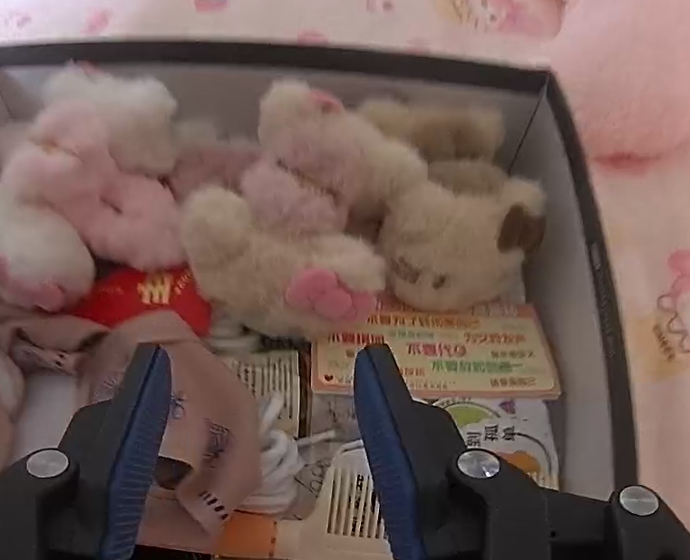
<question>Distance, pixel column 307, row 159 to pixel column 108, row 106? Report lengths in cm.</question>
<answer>8.7 centimeters</answer>
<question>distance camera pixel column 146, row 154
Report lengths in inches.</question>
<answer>8.8 inches</answer>
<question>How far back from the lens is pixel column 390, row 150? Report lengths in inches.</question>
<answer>8.5 inches</answer>
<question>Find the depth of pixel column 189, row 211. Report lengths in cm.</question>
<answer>19.4 centimeters</answer>
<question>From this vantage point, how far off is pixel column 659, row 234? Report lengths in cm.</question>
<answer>31.8 centimeters</answer>
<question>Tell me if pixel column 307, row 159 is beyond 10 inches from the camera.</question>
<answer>No</answer>
